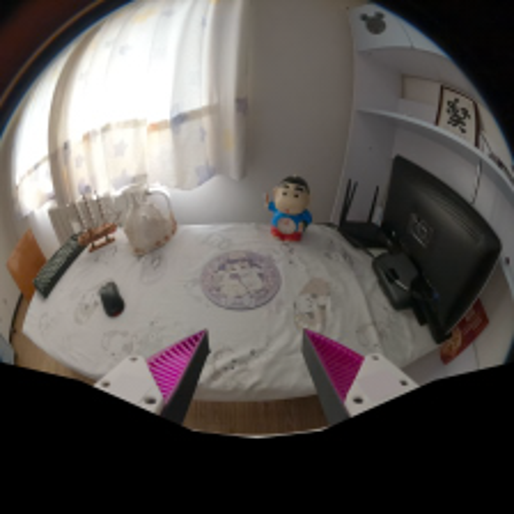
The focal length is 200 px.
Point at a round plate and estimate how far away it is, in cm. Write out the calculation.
Location: (239, 281)
Edge pixels: (203, 279), (281, 279)
Size in pixels = 281 - 203 = 78 px
Actual size ~ 22.1 cm
Depth = focal length * actual size / size in pixels = 200 * 22.1 / 78 = 56.7 cm
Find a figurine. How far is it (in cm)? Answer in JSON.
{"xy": [292, 196], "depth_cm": 58.8}
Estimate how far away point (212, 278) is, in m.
0.56
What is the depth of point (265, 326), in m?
0.45
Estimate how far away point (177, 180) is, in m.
0.75
